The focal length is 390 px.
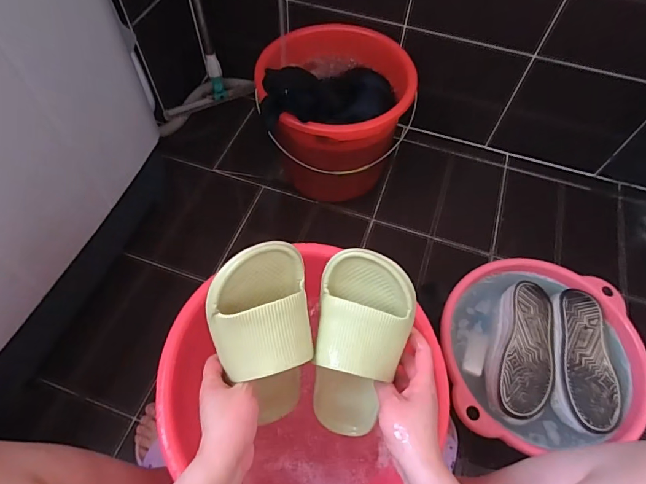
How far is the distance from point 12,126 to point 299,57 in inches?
24.27

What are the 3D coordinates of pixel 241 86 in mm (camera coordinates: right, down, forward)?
(-248, -469, 1189)

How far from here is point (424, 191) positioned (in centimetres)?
109.3

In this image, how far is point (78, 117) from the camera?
621 mm

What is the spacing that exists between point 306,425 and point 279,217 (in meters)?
0.947

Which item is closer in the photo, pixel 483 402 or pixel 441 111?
pixel 483 402

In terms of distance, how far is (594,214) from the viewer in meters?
1.021

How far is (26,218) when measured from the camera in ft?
1.948

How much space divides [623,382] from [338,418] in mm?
560

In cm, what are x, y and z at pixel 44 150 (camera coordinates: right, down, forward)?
(-41.2, -13.6, 58.2)

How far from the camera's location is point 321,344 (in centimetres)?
42.7

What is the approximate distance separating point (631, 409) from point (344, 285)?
59.4 centimetres

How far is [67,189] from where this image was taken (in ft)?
2.103

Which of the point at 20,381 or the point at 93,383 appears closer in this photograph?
the point at 20,381

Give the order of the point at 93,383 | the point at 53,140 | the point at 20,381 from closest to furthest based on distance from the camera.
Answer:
the point at 53,140 → the point at 20,381 → the point at 93,383

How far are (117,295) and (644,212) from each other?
130.1 centimetres

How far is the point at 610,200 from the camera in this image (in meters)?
1.039

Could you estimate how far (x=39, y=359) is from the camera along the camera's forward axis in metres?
0.706

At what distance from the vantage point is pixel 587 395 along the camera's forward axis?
665mm

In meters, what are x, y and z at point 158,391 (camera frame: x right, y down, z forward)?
(-0.199, 0.182, 0.478)

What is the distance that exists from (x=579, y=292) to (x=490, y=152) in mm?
516

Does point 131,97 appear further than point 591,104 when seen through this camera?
No

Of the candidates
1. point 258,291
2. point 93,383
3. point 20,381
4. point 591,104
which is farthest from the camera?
point 591,104
